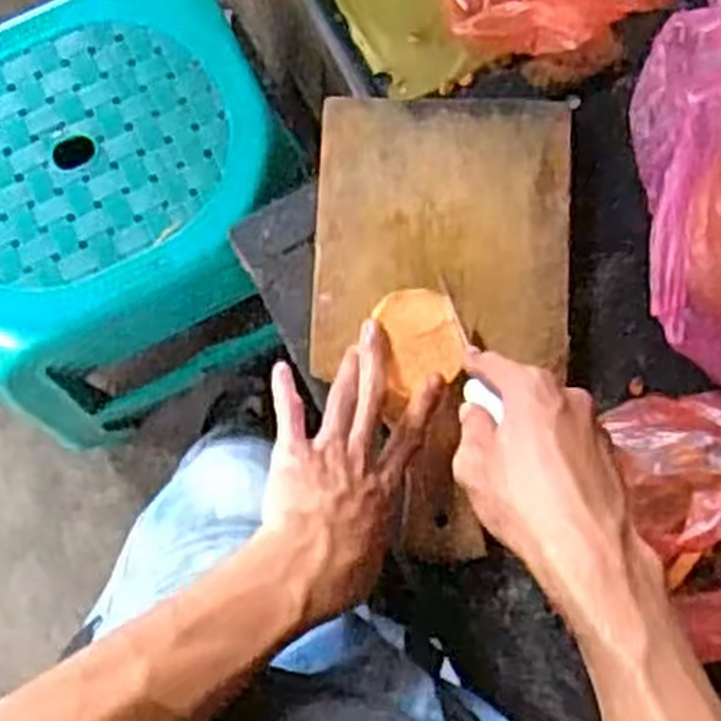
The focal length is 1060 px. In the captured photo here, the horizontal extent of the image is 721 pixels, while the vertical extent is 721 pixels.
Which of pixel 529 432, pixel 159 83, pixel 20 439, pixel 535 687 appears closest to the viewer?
pixel 529 432

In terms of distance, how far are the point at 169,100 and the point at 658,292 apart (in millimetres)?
407

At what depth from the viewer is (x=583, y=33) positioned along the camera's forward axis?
0.706m

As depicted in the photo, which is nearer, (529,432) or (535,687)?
(529,432)

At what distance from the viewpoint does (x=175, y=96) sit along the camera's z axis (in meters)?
0.823

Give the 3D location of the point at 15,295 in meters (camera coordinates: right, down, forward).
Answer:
(-0.269, -0.051, 0.818)

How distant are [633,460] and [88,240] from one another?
436mm

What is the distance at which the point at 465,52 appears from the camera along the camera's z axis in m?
0.731

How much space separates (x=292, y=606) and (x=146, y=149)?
1.475 feet

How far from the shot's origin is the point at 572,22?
70.3cm

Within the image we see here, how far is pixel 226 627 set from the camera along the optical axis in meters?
0.458

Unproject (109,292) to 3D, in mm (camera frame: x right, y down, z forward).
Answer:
(-197, -53, 824)

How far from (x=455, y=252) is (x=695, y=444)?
0.189 metres

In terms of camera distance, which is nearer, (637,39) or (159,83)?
(637,39)

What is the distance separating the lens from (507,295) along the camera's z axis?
2.275 ft

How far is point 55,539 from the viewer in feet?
4.671

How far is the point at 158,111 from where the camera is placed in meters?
0.821

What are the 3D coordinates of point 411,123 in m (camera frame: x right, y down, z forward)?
(0.034, -0.159, 0.707)

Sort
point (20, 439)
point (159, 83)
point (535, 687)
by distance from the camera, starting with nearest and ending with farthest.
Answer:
point (535, 687)
point (159, 83)
point (20, 439)

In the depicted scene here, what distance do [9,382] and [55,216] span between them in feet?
0.504

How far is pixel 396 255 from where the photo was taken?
0.701 metres

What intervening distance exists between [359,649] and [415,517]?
113 mm

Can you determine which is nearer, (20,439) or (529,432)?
(529,432)
